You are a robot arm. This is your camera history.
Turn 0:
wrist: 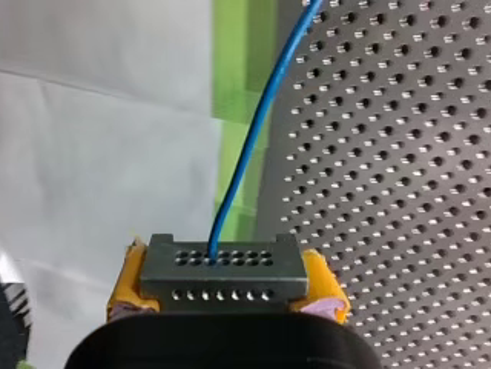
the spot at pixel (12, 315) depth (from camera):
0.627 metres
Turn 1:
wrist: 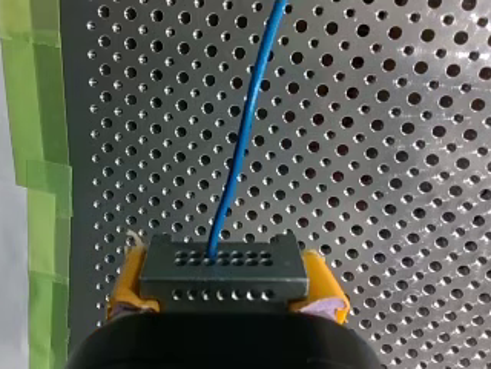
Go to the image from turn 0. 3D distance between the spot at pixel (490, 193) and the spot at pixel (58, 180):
0.411 metres
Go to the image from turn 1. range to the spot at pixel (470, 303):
0.362 metres
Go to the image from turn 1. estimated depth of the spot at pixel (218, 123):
0.345 metres
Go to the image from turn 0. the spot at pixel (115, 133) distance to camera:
0.441 metres
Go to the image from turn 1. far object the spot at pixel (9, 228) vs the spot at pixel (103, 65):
the spot at pixel (9, 228)
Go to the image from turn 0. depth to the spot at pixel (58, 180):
0.495 metres
